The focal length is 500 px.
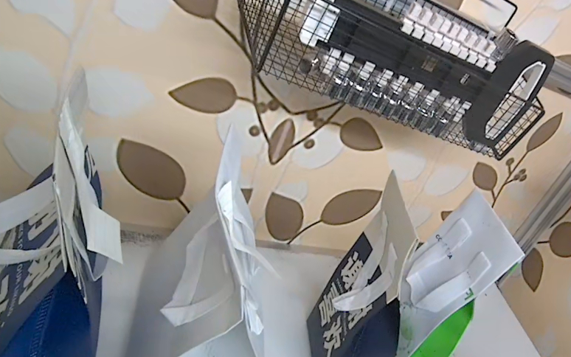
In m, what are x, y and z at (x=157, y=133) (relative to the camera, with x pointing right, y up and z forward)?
(-0.167, 0.053, 0.712)

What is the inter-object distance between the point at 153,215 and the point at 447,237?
0.44 meters

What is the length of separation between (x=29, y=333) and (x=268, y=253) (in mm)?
408

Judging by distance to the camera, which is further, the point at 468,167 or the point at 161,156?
the point at 468,167

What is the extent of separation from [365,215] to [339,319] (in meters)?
0.30

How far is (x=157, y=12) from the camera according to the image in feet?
2.06

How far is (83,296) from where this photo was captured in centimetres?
44.9

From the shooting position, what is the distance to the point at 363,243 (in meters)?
0.63

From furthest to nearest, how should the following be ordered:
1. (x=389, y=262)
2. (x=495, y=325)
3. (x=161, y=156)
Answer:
(x=495, y=325) → (x=161, y=156) → (x=389, y=262)

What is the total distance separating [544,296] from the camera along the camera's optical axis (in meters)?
0.95

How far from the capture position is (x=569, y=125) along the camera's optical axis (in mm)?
876

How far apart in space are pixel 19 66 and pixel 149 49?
0.466ft

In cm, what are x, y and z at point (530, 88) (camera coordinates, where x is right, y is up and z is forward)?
(30.8, 10.4, 59.9)

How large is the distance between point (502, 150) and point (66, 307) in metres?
0.54

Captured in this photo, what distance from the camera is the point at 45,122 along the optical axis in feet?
2.21

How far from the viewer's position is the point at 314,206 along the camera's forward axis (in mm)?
843

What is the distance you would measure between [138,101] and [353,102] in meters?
0.29

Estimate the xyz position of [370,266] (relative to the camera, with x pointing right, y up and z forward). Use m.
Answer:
(0.109, -0.105, 0.604)

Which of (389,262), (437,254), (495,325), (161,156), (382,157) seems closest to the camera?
(389,262)

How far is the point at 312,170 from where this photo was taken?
804 millimetres

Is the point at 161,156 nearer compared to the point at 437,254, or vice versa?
the point at 437,254

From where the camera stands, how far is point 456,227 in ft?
2.18

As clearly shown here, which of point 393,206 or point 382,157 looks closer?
point 393,206
